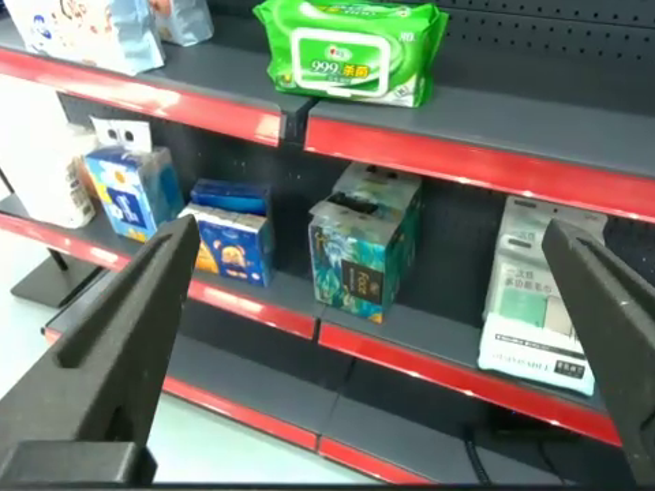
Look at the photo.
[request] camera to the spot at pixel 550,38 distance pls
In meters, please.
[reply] 0.623 meters
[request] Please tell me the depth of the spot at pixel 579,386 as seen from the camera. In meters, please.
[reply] 0.655 meters
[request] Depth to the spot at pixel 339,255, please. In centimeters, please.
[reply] 70.0 centimeters
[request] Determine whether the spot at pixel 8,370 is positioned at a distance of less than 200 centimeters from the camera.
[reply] Yes
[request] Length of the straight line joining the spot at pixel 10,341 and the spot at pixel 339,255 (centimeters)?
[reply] 109.7 centimeters
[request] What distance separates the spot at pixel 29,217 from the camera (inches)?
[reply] 38.0 inches
